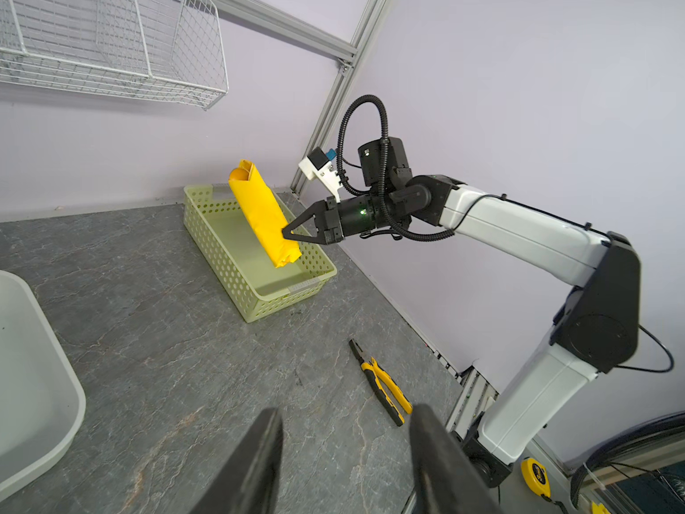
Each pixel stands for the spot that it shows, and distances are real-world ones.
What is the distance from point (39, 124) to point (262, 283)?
0.422 meters

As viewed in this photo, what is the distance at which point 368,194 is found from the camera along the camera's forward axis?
1.558 ft

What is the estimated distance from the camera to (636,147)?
52.4 cm

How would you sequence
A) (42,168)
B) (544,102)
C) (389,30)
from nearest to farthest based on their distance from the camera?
(42,168) < (544,102) < (389,30)

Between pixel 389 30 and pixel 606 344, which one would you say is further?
pixel 389 30

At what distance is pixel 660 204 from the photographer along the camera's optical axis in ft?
1.714

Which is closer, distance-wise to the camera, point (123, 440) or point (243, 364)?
point (123, 440)

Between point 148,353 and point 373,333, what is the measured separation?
442 millimetres

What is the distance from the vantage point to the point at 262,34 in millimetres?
594

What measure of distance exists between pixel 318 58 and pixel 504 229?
603 millimetres

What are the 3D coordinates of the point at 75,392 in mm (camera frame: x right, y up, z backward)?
(-291, -137, -324)

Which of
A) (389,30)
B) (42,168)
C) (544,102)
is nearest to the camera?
(42,168)

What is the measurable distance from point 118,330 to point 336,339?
1.245 feet

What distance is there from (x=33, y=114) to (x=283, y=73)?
451mm

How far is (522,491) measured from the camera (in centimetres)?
59.8

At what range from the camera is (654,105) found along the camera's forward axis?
1.643ft

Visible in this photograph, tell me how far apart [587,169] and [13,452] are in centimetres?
92.1

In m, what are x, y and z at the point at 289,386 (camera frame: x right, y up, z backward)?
(-0.091, -0.208, -0.515)

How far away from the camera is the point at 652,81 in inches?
19.53

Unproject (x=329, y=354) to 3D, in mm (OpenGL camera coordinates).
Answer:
(-26, -183, -600)

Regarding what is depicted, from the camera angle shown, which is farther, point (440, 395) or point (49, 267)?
point (440, 395)

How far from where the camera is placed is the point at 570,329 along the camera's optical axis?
343 millimetres

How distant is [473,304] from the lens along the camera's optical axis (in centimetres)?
73.6
